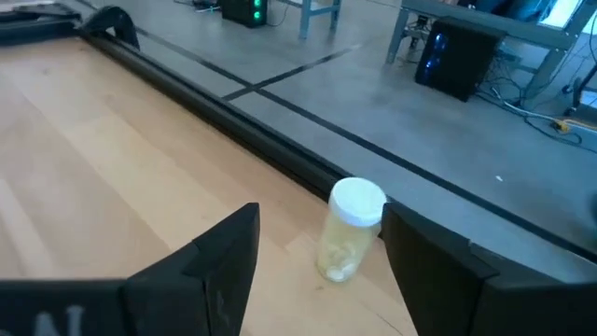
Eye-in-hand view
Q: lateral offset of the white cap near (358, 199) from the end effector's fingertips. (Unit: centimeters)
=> The lateral shift required before the jaws line up with the white cap near (358, 199) is 1.9cm to the right.
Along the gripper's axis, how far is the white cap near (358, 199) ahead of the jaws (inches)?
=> Depth-wise, along the approach, the white cap near (358, 199) lies in front of the fingers by 1.4in.
